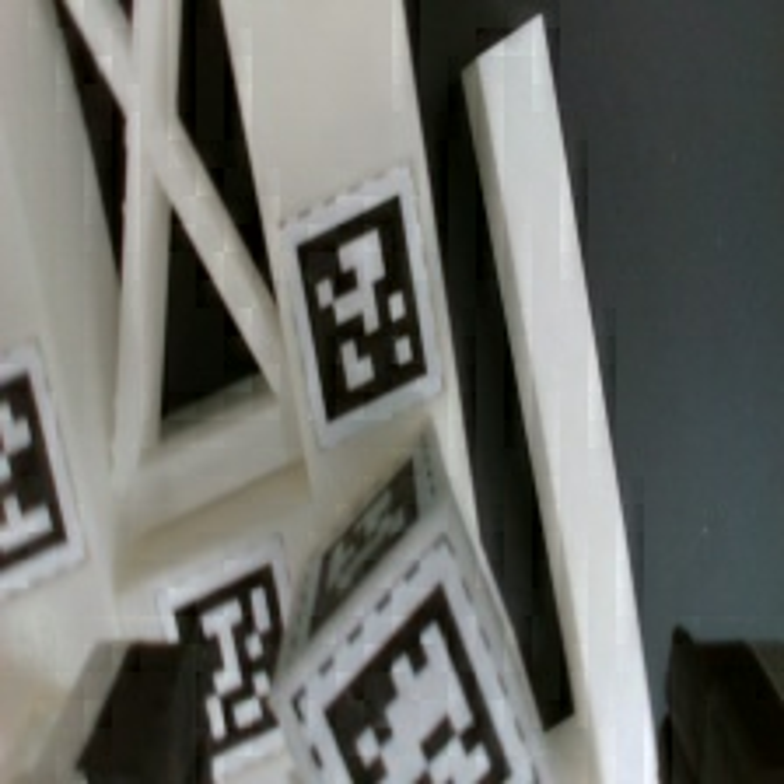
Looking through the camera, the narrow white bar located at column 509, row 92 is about 166 mm away.
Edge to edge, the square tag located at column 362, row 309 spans 25 mm.
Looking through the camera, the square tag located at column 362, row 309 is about 102 mm away.
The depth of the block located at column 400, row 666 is 77 mm.
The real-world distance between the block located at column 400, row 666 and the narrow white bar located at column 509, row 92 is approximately 118 mm.
